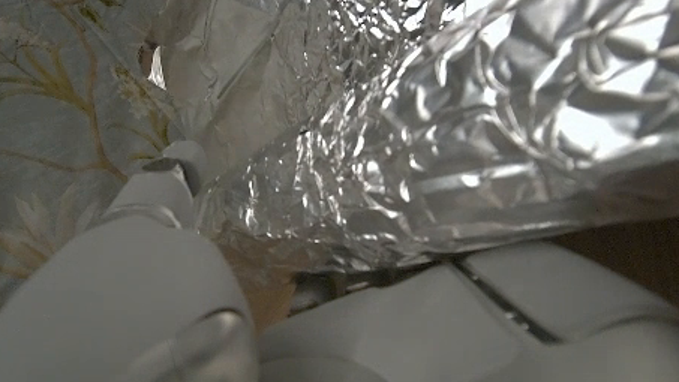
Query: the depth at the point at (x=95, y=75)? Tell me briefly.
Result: Around 45.8 centimeters.
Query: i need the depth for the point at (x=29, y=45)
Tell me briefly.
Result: Looks like 40.6 centimeters.
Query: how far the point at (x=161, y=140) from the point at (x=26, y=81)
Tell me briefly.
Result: The distance is about 16.6 centimeters.
